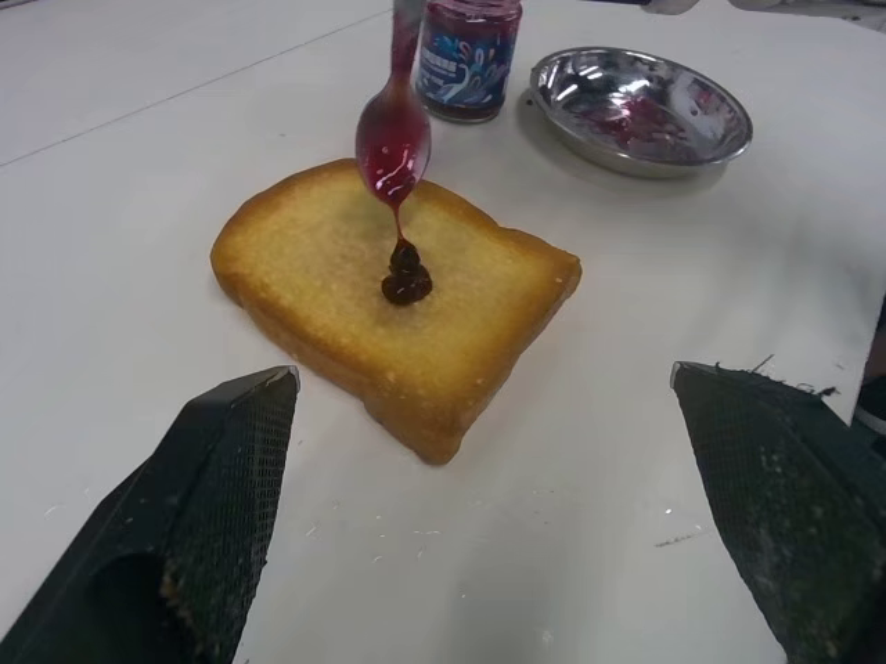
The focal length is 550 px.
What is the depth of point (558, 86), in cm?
36.3
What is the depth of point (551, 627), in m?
0.17
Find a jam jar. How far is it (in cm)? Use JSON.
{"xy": [467, 53], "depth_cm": 30.1}
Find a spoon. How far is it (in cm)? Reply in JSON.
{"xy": [395, 136], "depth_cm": 19.6}
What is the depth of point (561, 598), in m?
0.18
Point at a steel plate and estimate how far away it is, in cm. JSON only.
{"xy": [640, 109], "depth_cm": 37.1}
